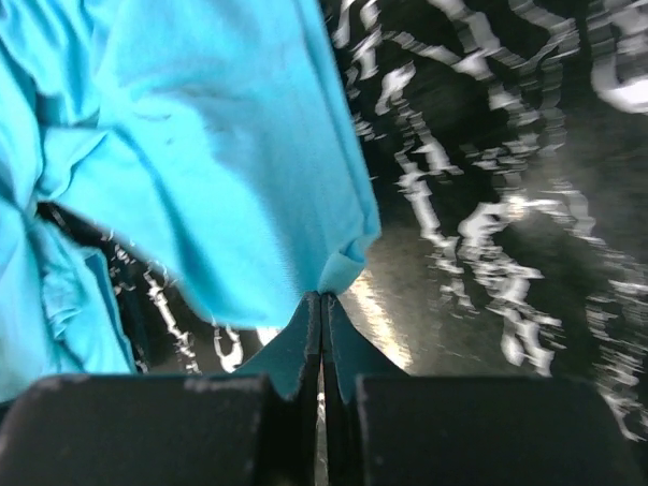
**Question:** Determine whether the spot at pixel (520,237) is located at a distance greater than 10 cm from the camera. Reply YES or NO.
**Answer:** YES

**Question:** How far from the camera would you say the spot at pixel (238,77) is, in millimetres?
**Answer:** 218

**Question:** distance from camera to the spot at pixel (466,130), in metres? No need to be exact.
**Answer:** 0.19

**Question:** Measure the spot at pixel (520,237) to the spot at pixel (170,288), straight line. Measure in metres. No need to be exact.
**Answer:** 0.22

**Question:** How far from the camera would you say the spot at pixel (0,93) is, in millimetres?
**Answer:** 252

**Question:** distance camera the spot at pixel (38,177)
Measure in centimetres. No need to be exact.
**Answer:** 28

